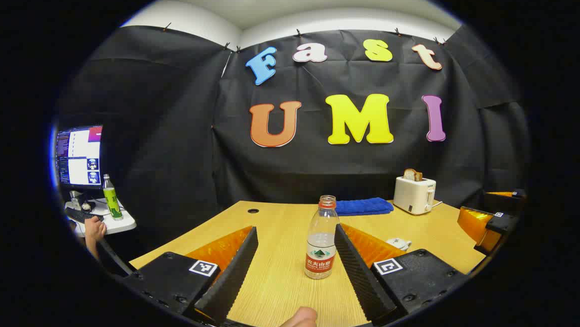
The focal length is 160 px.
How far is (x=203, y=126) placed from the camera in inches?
30.57

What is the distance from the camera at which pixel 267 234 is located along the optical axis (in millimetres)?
453

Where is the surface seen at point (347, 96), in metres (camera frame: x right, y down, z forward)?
(0.284, -0.385, 0.705)

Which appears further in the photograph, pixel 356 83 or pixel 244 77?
pixel 244 77

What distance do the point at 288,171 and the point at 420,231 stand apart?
0.639 metres

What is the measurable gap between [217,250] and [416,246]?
462 millimetres

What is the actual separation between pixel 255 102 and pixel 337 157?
0.572 m

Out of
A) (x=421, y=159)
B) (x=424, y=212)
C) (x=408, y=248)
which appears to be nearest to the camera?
(x=408, y=248)

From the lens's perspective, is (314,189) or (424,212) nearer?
(424,212)

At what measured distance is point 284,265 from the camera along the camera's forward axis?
0.970 ft

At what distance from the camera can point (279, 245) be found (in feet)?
1.264

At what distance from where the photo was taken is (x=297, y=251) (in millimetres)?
355

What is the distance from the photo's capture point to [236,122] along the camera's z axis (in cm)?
83.4

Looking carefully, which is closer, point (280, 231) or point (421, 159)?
point (280, 231)

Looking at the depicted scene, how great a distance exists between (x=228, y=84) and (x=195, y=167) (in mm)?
620

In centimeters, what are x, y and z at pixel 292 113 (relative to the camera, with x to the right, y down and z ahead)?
(1.1, -28.7, 78.1)

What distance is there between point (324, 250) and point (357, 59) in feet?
3.376

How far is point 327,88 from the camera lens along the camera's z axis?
733mm

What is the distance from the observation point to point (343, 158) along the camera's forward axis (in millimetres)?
714

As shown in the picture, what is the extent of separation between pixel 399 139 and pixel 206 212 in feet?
3.606

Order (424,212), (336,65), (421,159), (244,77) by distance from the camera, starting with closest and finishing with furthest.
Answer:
(424,212)
(421,159)
(336,65)
(244,77)

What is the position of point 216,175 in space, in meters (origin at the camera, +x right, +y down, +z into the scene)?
(-0.413, 0.074, 0.836)

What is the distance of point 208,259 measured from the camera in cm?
7.9
